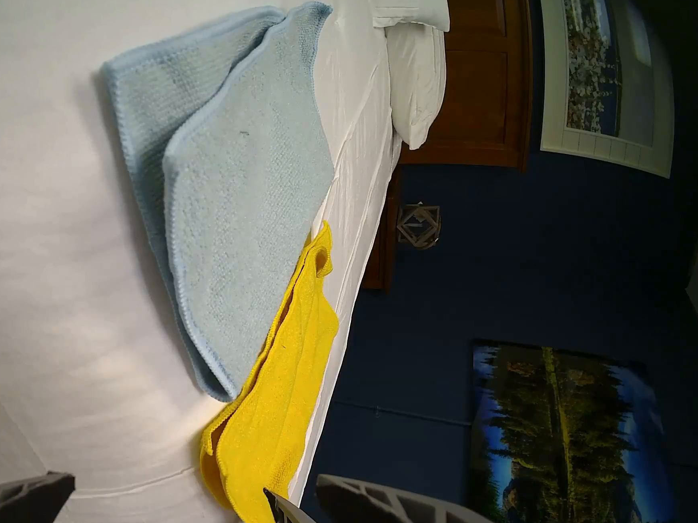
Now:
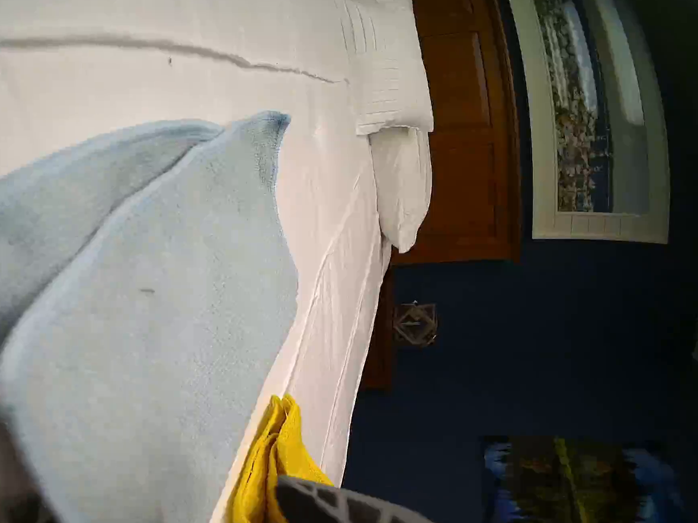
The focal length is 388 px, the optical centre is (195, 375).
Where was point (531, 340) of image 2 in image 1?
[529, 250]
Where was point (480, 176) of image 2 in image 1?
[493, 81]
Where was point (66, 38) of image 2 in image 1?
out of view
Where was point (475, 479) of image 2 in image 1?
[462, 378]
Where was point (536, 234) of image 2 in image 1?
[544, 147]
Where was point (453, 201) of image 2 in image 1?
[465, 103]
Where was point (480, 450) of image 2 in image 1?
[469, 351]
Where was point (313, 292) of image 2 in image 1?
[334, 173]
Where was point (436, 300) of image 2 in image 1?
[441, 202]
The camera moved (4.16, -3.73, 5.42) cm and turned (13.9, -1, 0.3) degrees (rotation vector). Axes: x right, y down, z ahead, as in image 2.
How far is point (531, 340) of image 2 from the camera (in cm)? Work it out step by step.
Match in image 1: (529, 250)
Lens distortion: too large to triangulate
Depth: about 171.1 cm
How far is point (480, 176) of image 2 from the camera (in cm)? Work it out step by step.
Match in image 1: (493, 81)
Lens distortion: too large to triangulate
Depth: about 152.6 cm
